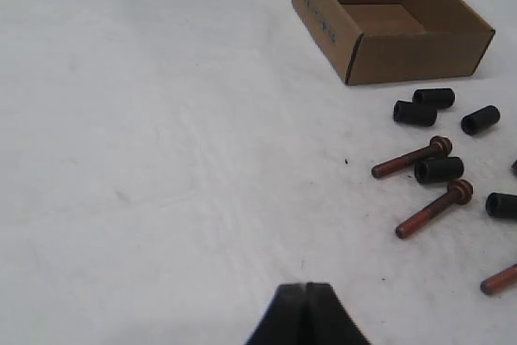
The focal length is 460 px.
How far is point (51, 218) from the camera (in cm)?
26.9
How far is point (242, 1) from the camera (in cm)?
49.1
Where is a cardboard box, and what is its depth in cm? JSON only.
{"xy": [355, 33], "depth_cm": 39.1}
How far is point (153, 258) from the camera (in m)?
0.26
